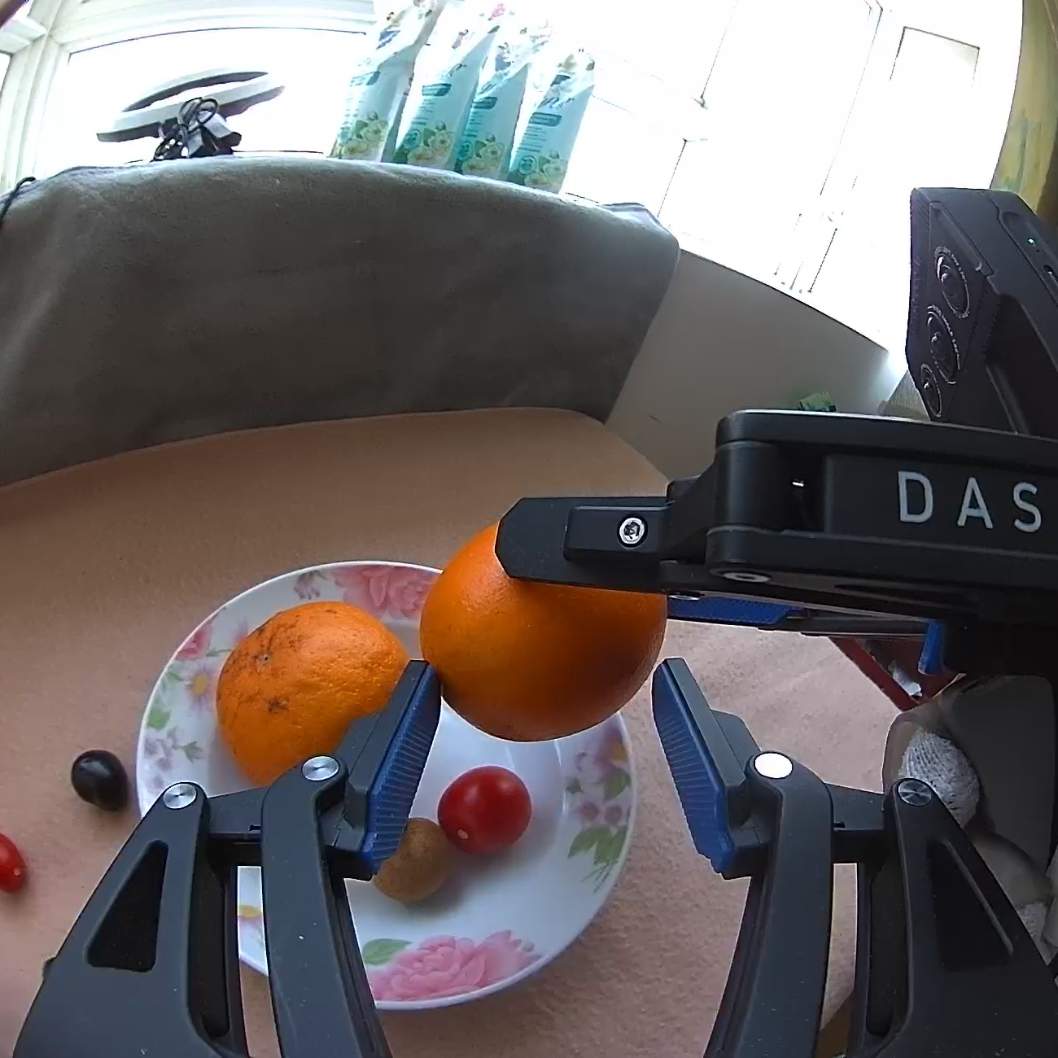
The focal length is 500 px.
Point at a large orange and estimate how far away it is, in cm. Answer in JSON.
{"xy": [531, 662], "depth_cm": 11.0}
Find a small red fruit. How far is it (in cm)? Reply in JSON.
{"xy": [486, 802], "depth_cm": 14.5}
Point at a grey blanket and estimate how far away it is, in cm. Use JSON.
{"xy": [211, 295], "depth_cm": 20.4}
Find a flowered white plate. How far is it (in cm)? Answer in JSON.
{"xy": [509, 912], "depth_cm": 12.6}
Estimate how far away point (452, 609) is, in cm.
11.9
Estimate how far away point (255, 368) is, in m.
0.255
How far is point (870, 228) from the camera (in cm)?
134.2
